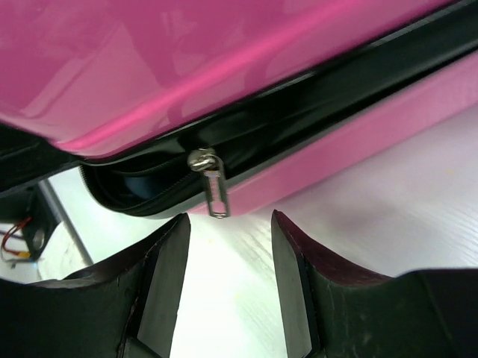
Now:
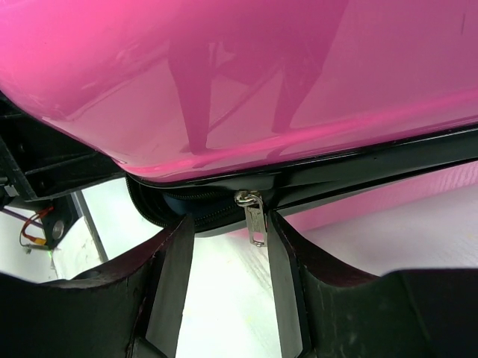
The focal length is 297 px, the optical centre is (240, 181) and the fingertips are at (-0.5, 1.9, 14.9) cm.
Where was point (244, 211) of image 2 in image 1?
[200, 177]
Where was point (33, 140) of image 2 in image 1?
out of view
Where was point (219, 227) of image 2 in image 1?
[179, 204]
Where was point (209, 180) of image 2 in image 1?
[158, 142]
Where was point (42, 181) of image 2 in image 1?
out of view
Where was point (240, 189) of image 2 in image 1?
[194, 148]
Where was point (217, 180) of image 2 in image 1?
[167, 139]
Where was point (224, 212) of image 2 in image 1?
[181, 183]
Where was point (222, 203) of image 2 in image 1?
[177, 173]
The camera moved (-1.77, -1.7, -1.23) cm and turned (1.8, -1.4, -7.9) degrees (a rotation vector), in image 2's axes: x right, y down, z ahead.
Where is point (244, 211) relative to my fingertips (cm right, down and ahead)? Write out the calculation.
Match in image 1: (200, 177)
Lens distortion: small
Corrected for the turn = (200, 177) rotated by (-1.8, 1.4, 7.9) degrees = (208, 181)
Disparity in x = 208 - 244 = -36 px
Pixels from centre = 208 - 240 = -32 px
Depth = (focal length * move right - pixels from centre * move ahead) / disparity = (297 * (-1.77) - (-32) * (-1.23)) / (-36) = (-525.69 - 39.36) / (-36) = -565.05 / (-36) = 15.7 cm
Right of the camera = (x - centre x) * depth / focal length = (244 - 240) * 15.7 / 297 = 0.2 cm
Down from the camera = (y - centre y) * depth / focal length = (211 - 181) * 15.7 / 297 = 1.6 cm
From the fingertips = (right, down, depth) - fingertips = (0.2, 1.6, 15.7) - (-0.5, 1.9, 14.9) = (0.7, -0.3, 0.8) cm
Between the fingers? maybe
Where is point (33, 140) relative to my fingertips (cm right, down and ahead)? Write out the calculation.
Match in image 1: out of view, so can't triangulate
Estimated depth: about 20.0 cm
Right of the camera: about -14.1 cm
Down from the camera: about -2.8 cm
From the fingertips = (right, down, depth) - fingertips = (-14.1, -2.8, 20.0) - (-0.5, 1.9, 14.9) = (-13.6, -4.7, 5.1) cm
Between the fingers? no
